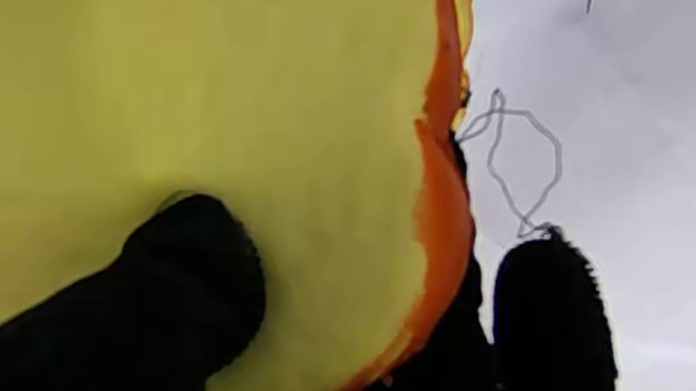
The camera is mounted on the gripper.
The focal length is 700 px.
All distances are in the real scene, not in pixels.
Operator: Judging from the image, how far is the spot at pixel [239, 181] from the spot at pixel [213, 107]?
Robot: 13 millimeters.
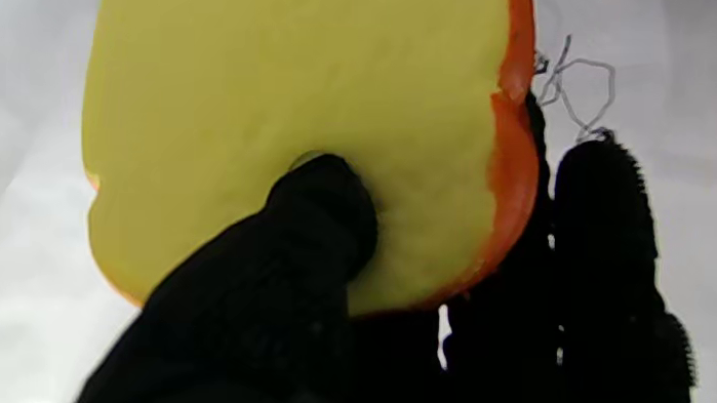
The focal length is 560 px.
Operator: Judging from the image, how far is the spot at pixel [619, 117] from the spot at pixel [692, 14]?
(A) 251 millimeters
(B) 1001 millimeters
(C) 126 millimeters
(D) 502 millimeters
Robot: (C) 126 millimeters
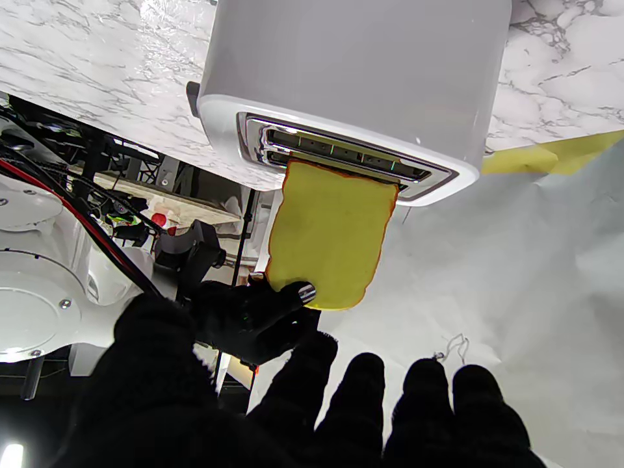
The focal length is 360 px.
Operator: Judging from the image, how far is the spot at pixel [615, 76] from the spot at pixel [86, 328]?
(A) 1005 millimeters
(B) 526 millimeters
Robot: (B) 526 millimeters
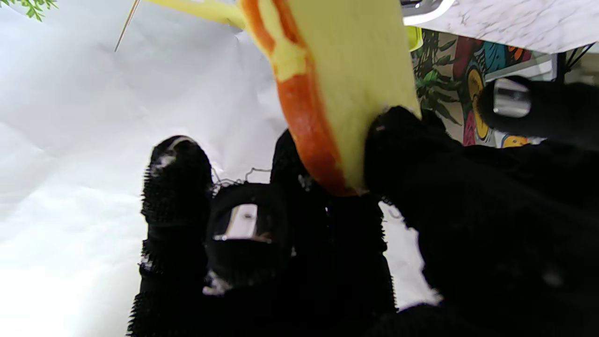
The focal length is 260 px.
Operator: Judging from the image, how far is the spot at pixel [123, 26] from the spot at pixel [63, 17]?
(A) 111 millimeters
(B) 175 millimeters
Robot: (A) 111 millimeters
